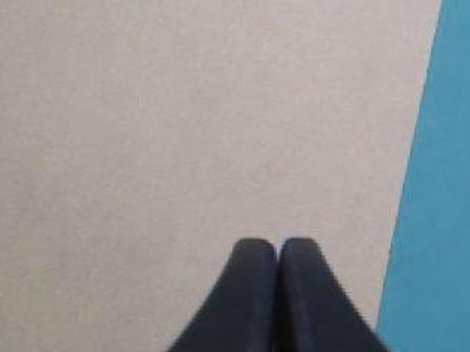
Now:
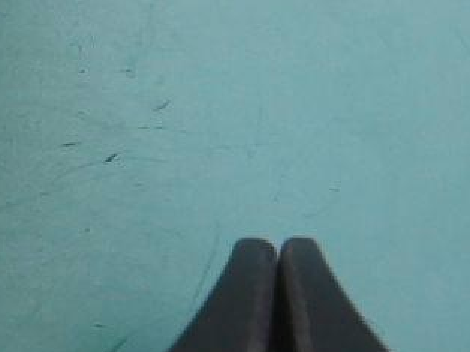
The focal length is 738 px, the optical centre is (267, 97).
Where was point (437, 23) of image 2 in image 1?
[465, 152]
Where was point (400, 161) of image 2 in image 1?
[417, 297]
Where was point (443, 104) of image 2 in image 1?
[465, 239]
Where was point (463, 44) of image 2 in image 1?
out of view
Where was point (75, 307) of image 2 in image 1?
out of view
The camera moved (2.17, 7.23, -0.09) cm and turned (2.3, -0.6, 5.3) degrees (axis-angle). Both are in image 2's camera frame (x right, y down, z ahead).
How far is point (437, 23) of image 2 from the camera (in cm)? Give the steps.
In image 1: (465, 152)
Lens distortion: small
Corrected for the turn = (465, 152) rotated by (-2.3, 0.6, -5.3) degrees = (480, 163)
Shift in y = 163 - 23 = 140 px
Pixels from centre = 163 - 97 = 66 px
Depth = (focal length * move down - pixels from centre * move ahead) / shift = (738 * 7.23 - 66 * (-0.09)) / 140 = (5335.74 - (-5.94)) / 140 = 5341.68 / 140 = 38.2 cm
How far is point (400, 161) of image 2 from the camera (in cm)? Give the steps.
In image 1: (417, 297)
Lens distortion: small
Corrected for the turn = (417, 297) rotated by (-2.3, 0.6, -5.3) degrees = (446, 314)
Shift in y = 314 - 161 = 153 px
Pixels from centre = 314 - 97 = 217 px
Depth = (focal length * move down - pixels from centre * move ahead) / shift = (738 * 7.23 - 217 * (-0.09)) / 153 = (5335.74 - (-19.53)) / 153 = 5355.27 / 153 = 35.0 cm
